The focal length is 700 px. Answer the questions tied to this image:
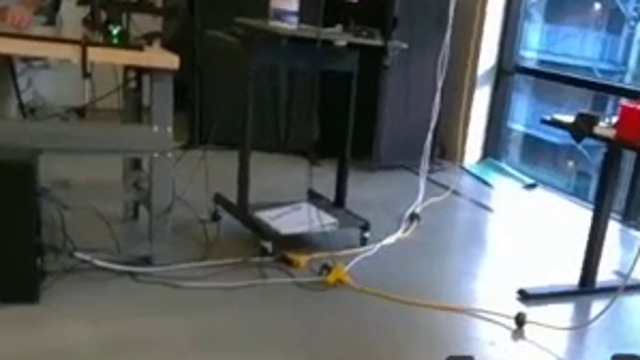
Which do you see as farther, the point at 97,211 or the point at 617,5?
the point at 617,5

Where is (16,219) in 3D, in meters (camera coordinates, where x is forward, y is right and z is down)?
(2.550, -0.983, 0.146)

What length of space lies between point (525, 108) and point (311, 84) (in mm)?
1514

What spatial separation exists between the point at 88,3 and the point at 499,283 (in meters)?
1.862

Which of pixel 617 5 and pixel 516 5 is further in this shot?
pixel 516 5

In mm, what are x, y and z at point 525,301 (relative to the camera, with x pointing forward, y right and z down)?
(2794, 861, 505)

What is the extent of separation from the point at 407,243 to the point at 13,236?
1.664m

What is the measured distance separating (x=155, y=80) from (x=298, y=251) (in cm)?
90.0

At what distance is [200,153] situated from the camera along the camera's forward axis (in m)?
4.300

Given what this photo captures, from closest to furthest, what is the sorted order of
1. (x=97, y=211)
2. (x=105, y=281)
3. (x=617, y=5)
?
(x=105, y=281) → (x=97, y=211) → (x=617, y=5)

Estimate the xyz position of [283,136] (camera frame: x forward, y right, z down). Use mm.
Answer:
(4197, -186, -242)

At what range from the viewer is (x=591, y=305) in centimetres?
283.1

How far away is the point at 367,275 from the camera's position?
2985 mm

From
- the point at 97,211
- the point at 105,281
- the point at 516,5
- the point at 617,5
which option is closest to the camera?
the point at 105,281

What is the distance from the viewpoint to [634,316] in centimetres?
272.1

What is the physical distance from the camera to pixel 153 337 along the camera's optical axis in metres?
2.419

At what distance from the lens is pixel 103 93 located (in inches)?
134.86

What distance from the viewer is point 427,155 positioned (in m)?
4.658

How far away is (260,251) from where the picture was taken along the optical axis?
10.541 feet

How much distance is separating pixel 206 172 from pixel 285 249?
1128mm

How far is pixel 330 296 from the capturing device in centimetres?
281.1

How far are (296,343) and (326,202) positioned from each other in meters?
1.266

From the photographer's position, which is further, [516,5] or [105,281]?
[516,5]
